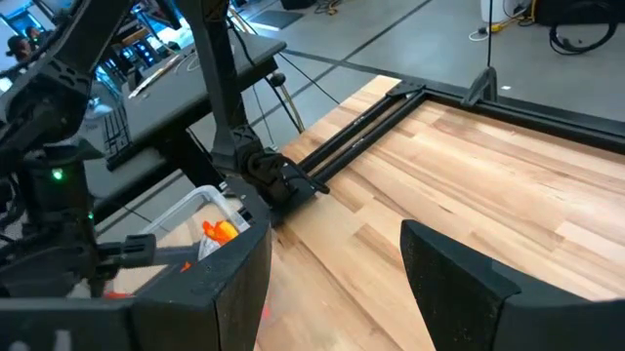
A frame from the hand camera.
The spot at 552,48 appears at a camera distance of 77.5 inches.
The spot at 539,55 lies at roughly 77.5 inches from the camera.
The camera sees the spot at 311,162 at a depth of 24.7 inches.
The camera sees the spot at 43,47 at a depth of 12.1 inches.
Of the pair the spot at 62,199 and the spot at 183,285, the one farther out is the spot at 62,199.
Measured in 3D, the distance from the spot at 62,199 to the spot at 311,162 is 15.8 inches.
